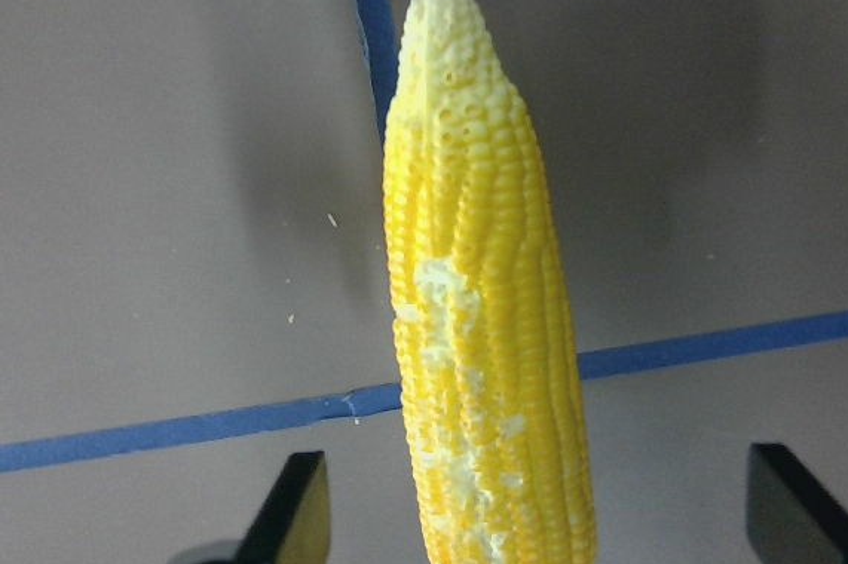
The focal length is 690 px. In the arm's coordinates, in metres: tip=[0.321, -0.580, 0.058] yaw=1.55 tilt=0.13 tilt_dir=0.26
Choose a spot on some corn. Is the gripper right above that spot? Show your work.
Corn: pixel (493, 414)
Going straight down, the gripper lands at: (524, 420)
Offset right in the picture ≈ -0.008 m
Offset up in the picture ≈ 0.002 m
Picture right, in the arm's axes = (cos(yaw), sin(yaw)) = (cos(1.55), sin(1.55)) = (0.021, 1.000)
Picture up, in the arm's axes = (-sin(yaw), cos(yaw)) = (-1.000, 0.021)
Move = offset right · picture right + offset up · picture up = -0.008 · (0.021, 1.000) + 0.002 · (-1.000, 0.021) = (-0.002, -0.008) m
Goal = tip + move = (0.321, -0.580) + (-0.002, -0.008) = (0.319, -0.588) m
Distance to move = √((-0.002)² + (-0.008)²) = 0.008 m
Lined up (within 0.02 m)? 0.008 < 0.02, so yes
